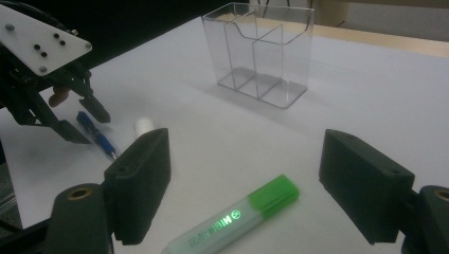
Need the green cap's length. Reply in plain English.
My estimate is 4.0 cm.
For a 5 cm opening, is the green cap narrow enough?
yes
Which is farther from the spot the photo was taken from, the blue pen or the green highlighter? Reply in plain English.
The blue pen is deeper.
